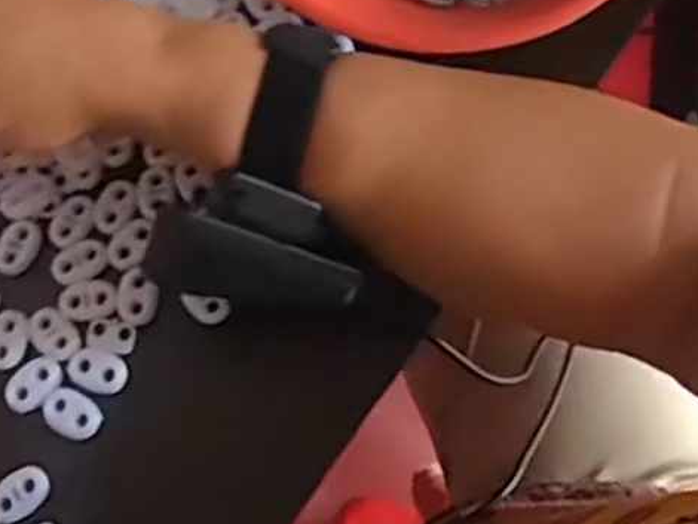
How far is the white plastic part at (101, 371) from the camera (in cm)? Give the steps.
Endpoints: (66, 371), (128, 371)
Physical size ≈ 2.3 cm
Apparent size = 128 − 66 = 62 px
Focal length ≈ 930 px
Distance = focal length × physical size ÷ apparent size = 930 × 2.3 ÷ 62 = 34.5 cm
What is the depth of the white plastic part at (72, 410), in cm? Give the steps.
Endpoints: (45, 399), (99, 429)
Physical size ≈ 2.3 cm
Apparent size = √((99 − 45)² + (429 − 399)²) = 62 px
Distance = focal length × physical size ÷ apparent size = 930 × 2.3 ÷ 62 = 34.5 cm
